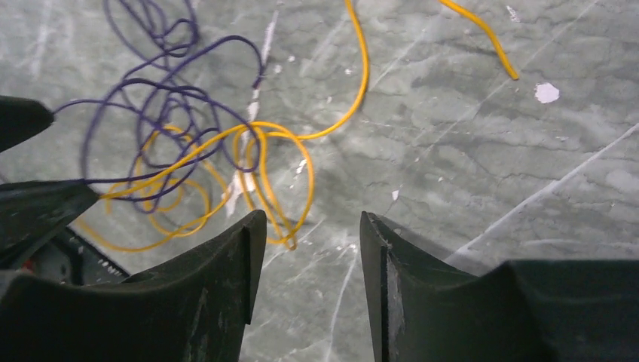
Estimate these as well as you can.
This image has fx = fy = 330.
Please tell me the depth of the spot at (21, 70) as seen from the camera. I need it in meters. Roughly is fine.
Roughly 0.25 meters.
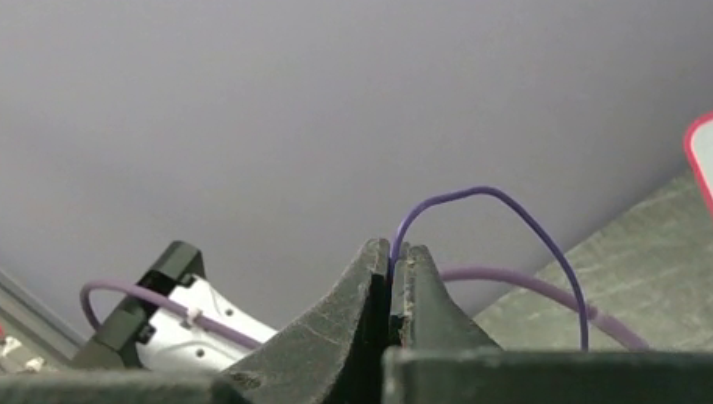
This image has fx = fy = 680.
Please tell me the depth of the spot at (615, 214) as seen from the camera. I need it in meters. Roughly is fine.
Roughly 0.87 meters.
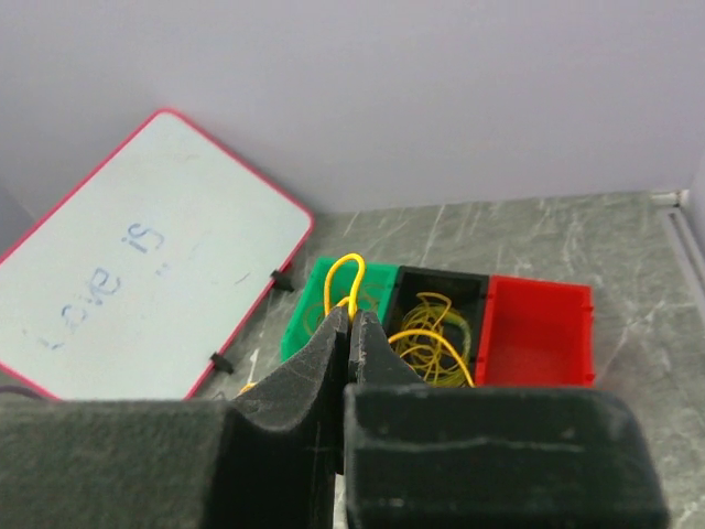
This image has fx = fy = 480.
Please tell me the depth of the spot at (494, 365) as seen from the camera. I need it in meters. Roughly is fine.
Roughly 0.61 meters.
